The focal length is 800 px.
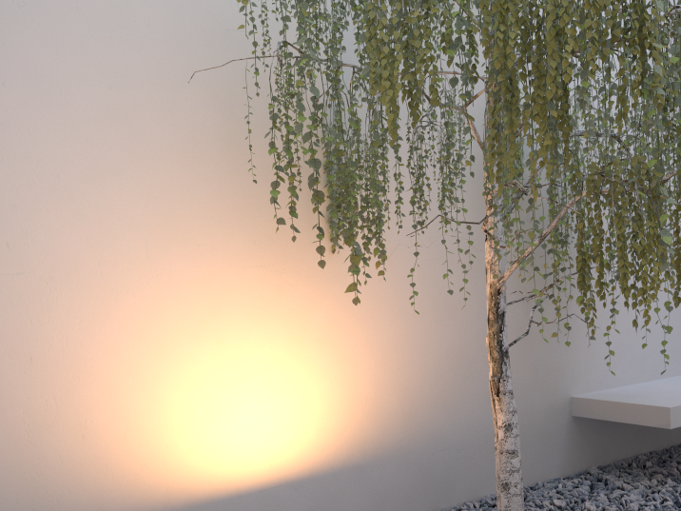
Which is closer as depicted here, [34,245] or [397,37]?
[397,37]

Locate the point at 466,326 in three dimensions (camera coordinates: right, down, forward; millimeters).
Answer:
(570, 325, 3716)

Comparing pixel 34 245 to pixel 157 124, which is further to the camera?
pixel 157 124

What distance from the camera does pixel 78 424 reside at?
300cm

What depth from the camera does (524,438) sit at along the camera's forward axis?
12.6ft

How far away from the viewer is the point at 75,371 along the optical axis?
3.01 m

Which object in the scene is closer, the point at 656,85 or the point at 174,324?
the point at 656,85

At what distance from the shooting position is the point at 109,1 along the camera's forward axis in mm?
3151

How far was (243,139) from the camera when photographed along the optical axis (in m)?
3.32

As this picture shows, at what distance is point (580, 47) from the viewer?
219 cm

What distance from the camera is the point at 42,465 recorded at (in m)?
2.95

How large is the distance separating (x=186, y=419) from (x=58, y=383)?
0.43 m

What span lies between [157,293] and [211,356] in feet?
0.97

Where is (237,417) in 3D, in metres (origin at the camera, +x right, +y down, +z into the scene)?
(-0.38, 0.62, 3.23)

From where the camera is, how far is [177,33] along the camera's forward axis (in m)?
3.24

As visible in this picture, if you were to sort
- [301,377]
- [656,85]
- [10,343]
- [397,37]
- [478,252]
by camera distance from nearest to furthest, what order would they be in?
[656,85] < [397,37] < [10,343] < [301,377] < [478,252]

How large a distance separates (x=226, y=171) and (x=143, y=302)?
57 centimetres

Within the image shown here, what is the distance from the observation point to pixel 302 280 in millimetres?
3382

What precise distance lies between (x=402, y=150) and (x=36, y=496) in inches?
74.4

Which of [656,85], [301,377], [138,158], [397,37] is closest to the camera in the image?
[656,85]

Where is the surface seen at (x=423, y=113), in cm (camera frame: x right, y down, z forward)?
(35, -63, 368)

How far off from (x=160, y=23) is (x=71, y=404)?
1.36 m

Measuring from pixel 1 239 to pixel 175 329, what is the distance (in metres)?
0.60
